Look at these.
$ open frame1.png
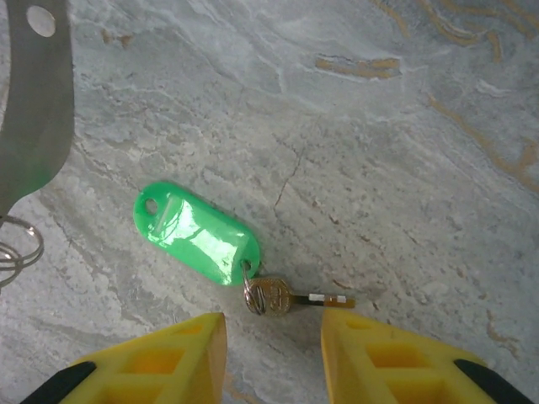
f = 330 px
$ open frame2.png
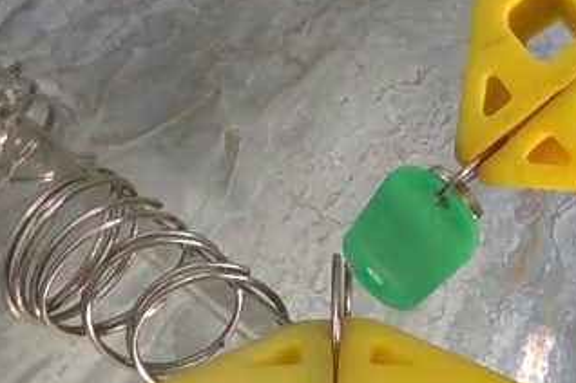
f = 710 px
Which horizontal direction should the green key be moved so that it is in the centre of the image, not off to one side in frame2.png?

Left

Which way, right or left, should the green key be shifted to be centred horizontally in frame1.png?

Right

